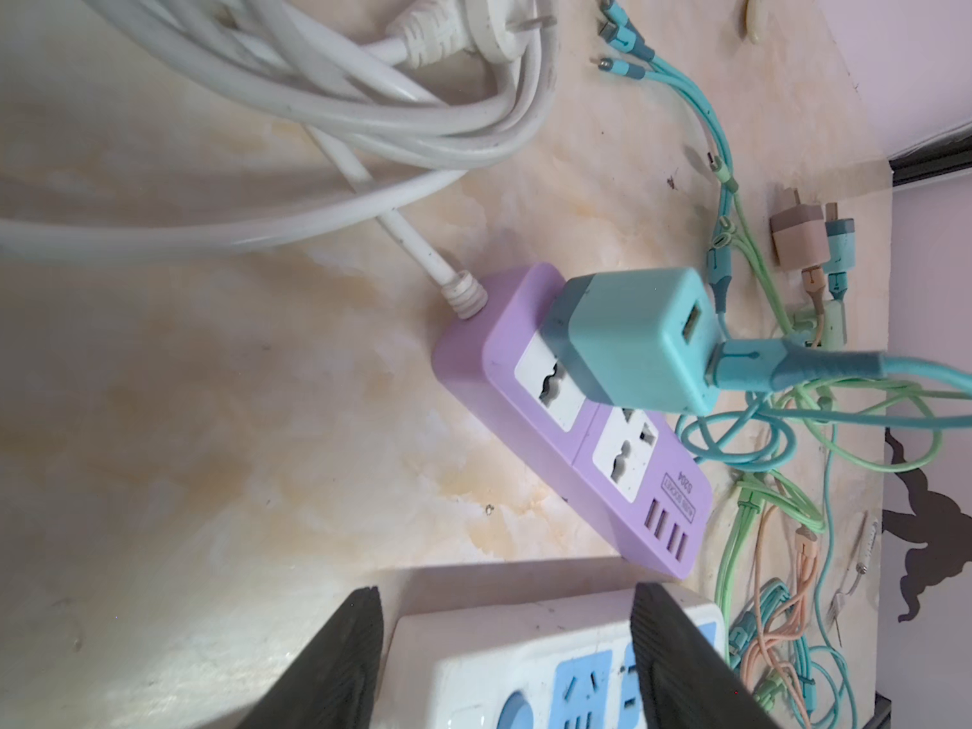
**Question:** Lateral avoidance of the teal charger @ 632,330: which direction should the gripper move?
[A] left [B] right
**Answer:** [A]

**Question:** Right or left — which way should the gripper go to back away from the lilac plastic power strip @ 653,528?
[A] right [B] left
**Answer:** [B]

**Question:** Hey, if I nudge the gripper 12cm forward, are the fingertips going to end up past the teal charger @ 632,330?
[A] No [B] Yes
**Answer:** [B]

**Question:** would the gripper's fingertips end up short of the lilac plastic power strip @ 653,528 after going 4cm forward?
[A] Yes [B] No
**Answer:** [A]

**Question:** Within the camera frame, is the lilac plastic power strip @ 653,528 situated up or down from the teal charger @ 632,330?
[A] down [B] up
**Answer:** [A]

